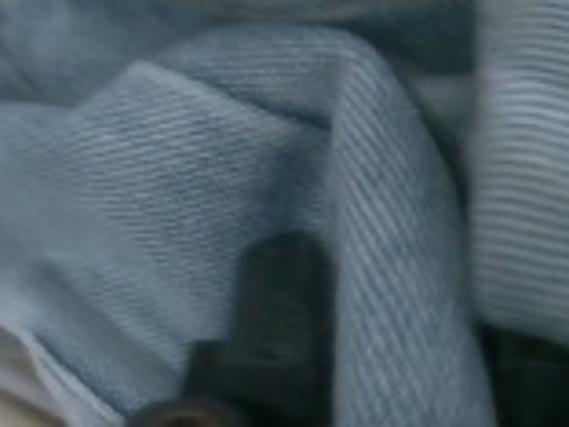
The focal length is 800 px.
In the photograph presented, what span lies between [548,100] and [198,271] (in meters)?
0.046

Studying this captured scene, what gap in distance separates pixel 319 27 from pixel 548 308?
0.149 feet

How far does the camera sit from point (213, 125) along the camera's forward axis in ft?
0.328

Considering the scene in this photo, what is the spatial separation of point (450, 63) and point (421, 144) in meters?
0.012

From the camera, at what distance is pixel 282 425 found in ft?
0.243

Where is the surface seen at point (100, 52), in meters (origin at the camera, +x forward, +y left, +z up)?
(0.112, 0.026, 0.022)

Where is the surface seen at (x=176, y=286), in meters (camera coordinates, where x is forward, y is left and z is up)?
(0.101, 0.014, -0.009)

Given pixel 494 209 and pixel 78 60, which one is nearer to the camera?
pixel 494 209

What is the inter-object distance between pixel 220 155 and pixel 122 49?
0.078ft

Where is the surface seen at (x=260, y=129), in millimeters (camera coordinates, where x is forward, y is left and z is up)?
(100, 3, 10)

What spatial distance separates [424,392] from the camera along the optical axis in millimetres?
74

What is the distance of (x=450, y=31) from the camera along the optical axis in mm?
96

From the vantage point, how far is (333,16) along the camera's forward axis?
3.97 inches

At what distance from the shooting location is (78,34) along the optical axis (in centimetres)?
11.2

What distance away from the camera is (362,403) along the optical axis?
0.074 m

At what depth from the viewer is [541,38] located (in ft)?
0.277

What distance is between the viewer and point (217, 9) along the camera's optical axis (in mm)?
105

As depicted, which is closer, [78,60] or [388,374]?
[388,374]
